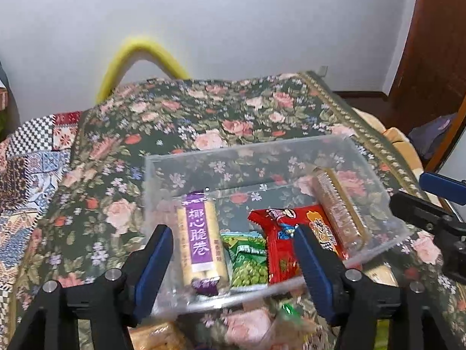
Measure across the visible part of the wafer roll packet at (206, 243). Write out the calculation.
Physical span ≈ 4.3 cm
Endpoints: (179, 247), (221, 241)
Apparent span = √((221 - 179)² + (247 - 241)²) = 42 px
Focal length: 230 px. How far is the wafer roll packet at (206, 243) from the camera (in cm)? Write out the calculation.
Distance from the camera = focal length × physical span / apparent span = 230 × 4.3 / 42 = 23.5 cm
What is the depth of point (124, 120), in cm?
42.5
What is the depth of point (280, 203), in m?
0.293
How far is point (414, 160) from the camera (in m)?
0.367
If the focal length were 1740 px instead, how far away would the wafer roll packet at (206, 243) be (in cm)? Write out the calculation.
Distance from the camera = focal length × physical span / apparent span = 1740 × 4.3 / 42 = 178.1 cm
